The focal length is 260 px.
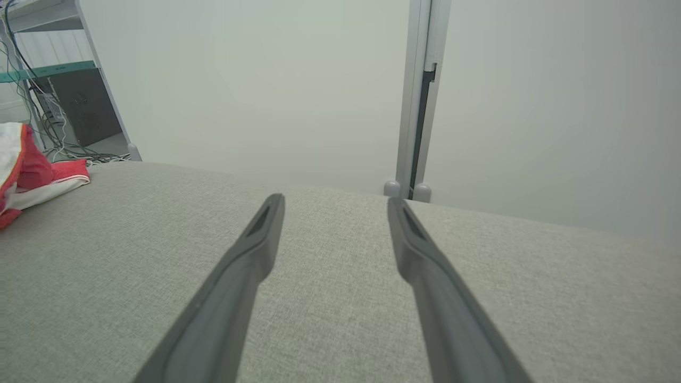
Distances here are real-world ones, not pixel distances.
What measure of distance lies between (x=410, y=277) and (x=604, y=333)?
0.614 feet

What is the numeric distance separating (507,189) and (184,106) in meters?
0.854

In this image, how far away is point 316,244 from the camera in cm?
24.4

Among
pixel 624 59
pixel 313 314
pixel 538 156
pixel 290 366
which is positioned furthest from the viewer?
pixel 538 156

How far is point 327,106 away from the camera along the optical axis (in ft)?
1.918

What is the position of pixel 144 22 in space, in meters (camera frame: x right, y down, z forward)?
(-0.508, -0.438, 0.657)

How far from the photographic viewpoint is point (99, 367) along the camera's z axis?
150 mm

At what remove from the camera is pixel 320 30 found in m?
0.516

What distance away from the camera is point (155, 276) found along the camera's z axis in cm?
21.2

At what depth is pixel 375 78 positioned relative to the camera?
52.2cm

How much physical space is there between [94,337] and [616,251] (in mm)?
438

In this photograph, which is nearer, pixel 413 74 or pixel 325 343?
pixel 325 343

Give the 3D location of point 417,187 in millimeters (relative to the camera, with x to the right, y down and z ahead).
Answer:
(182, -5, 599)

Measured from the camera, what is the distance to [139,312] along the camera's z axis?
0.601 feet

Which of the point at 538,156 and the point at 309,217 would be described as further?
the point at 538,156

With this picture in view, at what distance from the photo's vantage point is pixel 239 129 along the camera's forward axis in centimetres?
71.0

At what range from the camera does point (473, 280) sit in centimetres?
20.4

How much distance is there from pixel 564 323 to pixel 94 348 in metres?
0.312

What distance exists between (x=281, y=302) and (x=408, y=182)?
0.479 metres

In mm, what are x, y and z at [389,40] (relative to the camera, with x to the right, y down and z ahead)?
(95, -278, 482)

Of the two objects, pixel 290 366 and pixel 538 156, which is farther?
pixel 538 156

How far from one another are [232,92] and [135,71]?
0.358 metres

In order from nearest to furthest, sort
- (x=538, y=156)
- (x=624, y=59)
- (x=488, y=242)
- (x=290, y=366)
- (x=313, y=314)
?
(x=290, y=366), (x=313, y=314), (x=488, y=242), (x=624, y=59), (x=538, y=156)
